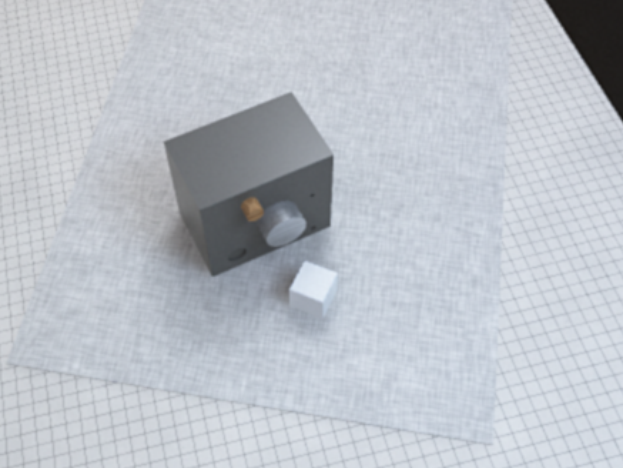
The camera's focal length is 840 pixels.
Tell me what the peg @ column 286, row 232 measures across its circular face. 0.037 m
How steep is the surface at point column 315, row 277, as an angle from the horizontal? 0°
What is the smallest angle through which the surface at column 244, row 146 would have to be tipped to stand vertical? 90°
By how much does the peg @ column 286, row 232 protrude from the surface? 0.019 m
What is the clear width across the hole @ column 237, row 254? 0.018 m
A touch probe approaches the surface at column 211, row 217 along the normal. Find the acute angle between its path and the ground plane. 0°
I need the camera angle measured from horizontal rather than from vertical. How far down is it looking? 57°
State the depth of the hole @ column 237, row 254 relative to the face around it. 0.004 m
